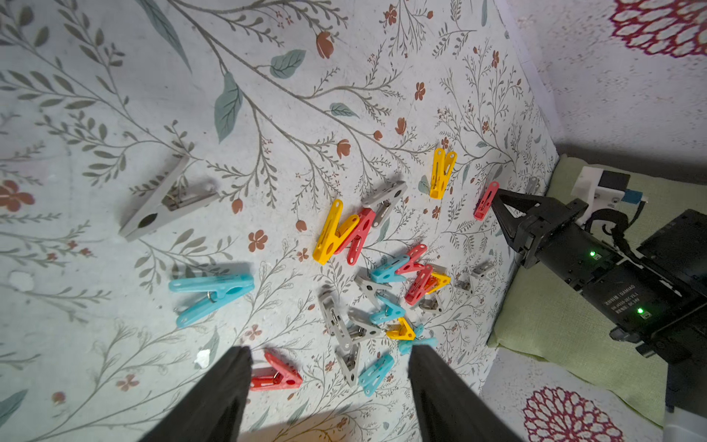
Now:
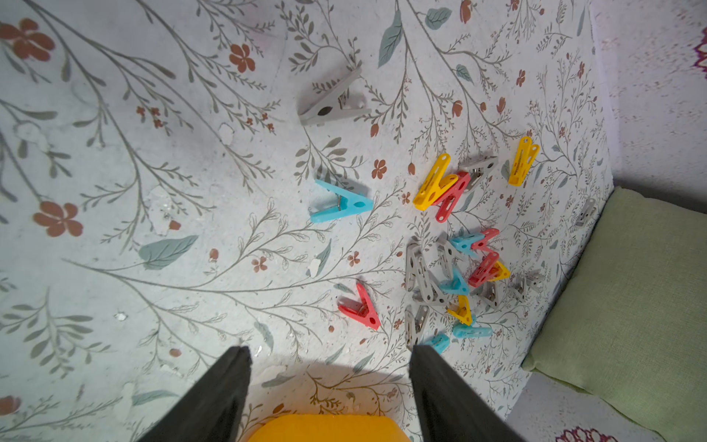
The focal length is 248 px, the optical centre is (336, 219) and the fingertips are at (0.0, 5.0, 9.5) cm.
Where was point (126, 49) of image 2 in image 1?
out of view
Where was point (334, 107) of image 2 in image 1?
[159, 212]
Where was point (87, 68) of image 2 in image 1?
out of view
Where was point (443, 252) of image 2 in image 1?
[363, 290]
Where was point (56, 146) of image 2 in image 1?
out of view
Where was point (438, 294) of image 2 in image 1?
[367, 329]
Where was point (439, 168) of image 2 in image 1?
[333, 217]
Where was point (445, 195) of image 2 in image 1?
[350, 238]
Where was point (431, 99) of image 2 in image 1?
[305, 150]
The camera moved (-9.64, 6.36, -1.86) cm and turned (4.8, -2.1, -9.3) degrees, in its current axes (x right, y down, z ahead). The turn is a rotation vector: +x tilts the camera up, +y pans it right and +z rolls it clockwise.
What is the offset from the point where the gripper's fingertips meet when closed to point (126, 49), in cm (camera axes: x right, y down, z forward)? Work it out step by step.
Same point in image 1: out of view, so can't triangulate
Depth by eye ≈ 11.7 cm
Right of the camera ≈ -9.9 cm
Down from the camera ≈ -7.6 cm
Offset = (right, down, depth) − fingertips = (-9.9, -7.6, 11.7) − (0.0, 5.0, 9.5) = (-9.9, -12.6, 2.2) cm
Would the fingertips close on that exact spot? no
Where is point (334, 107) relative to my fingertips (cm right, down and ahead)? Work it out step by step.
Same point in image 1: (159, 212)
Lens distortion: small
Corrected for the turn = (159, 212) rotated by (-4.8, 2.1, 9.3) degrees = (175, 206)
Shift in x = 175 − 334 = -159 px
Pixels from centre = 175 − 336 = -161 px
Depth = (focal length × move right − pixels from centre × move ahead) / shift = (248 × (-9.64) − (-161) × (-1.86)) / (-159) = (-2390.72 − 299.46) / (-159) = -2690.18 / (-159) = 16.9 cm
Right of the camera ≈ -0.1 cm
Down from the camera ≈ -7.2 cm
Offset = (right, down, depth) − fingertips = (-0.1, -7.2, 16.9) − (0.0, 5.0, 9.5) = (-0.1, -12.2, 7.4) cm
Would the fingertips close on that exact spot? no
